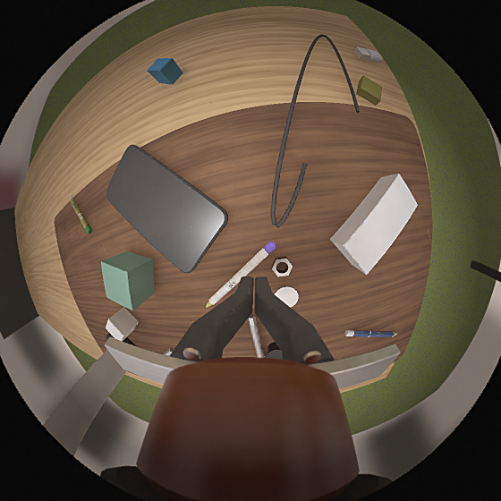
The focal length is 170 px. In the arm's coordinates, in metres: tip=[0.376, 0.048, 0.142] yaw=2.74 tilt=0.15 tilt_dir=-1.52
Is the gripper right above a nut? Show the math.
Nut: pixel (284, 271)
Where the gripper would land: (257, 266)
Offset right in the image ≈ 0.025 m
Offset up in the image ≈ -0.002 m
Image right, in the arm's axes = (cos(yaw), sin(yaw)) = (cos(2.74), sin(2.74)) = (-0.920, 0.391)
Image up, in the arm's axes = (-sin(yaw), cos(yaw)) = (-0.391, -0.920)
Move = offset right * image right + offset up * image up = 0.025 * (-0.920, 0.391) + (-0.002) * (-0.391, -0.920) = (-0.022, 0.012) m
New position = tip + move = (0.376, 0.048) + (-0.022, 0.012) = (0.354, 0.060) m
Distance to move = sqrt((-0.022)^2 + 0.012^2) = 0.025 m
Lined up (within 0.02 m)? 0.025 >= 0.02, so no
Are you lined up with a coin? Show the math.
Coin: pixel (287, 295)
Where the gripper would land: (257, 266)
Offset right in the image ≈ 0.031 m
Offset up in the image ≈ -0.028 m
Image right, in the arm's axes = (cos(yaw), sin(yaw)) = (cos(2.74), sin(2.74)) = (-0.920, 0.391)
Image up, in the arm's axes = (-sin(yaw), cos(yaw)) = (-0.391, -0.920)
Move = offset right * image right + offset up * image up = 0.031 * (-0.920, 0.391) + (-0.028) * (-0.391, -0.920) = (-0.018, 0.038) m
New position = tip + move = (0.376, 0.048) + (-0.018, 0.038) = (0.358, 0.086) m
Distance to move = sqrt((-0.018)^2 + 0.038^2) = 0.042 m
Lined up (within 0.02 m)? 0.042 >= 0.02, so no
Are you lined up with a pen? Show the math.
Pen: pixel (242, 273)
Where the gripper would land: (257, 266)
Offset right in the image ≈ -0.013 m
Offset up in the image ≈ -0.005 m
Image right, in the arm's axes = (cos(yaw), sin(yaw)) = (cos(2.74), sin(2.74)) = (-0.920, 0.391)
Image up, in the arm's axes = (-sin(yaw), cos(yaw)) = (-0.391, -0.920)
Move = offset right * image right + offset up * image up = -0.013 * (-0.920, 0.391) + (-0.005) * (-0.391, -0.920) = (0.014, 0.000) m
New position = tip + move = (0.376, 0.048) + (0.014, 0.000) = (0.390, 0.048) m
Distance to move = sqrt(0.014^2 + 0.000^2) = 0.014 m
Lined up (within 0.02 m)? 0.014 < 0.02, so yes
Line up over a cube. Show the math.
Cube: pixel (128, 279)
Where the gripper would land: (257, 266)
Offset right in the image ≈ -0.116 m
Offset up in the image ≈ -0.007 m
Image right, in the arm's axes = (cos(yaw), sin(yaw)) = (cos(2.74), sin(2.74)) = (-0.920, 0.391)
Image up, in the arm's axes = (-sin(yaw), cos(yaw)) = (-0.391, -0.920)
Move = offset right * image right + offset up * image up = -0.116 * (-0.920, 0.391) + (-0.007) * (-0.391, -0.920) = (0.109, -0.039) m
New position = tip + move = (0.376, 0.048) + (0.109, -0.039) = (0.485, 0.009) m
Distance to move = sqrt(0.109^2 + (-0.039)^2) = 0.116 m
Lined up before the move (within 0.02 m)? 0.116 >= 0.02, so no
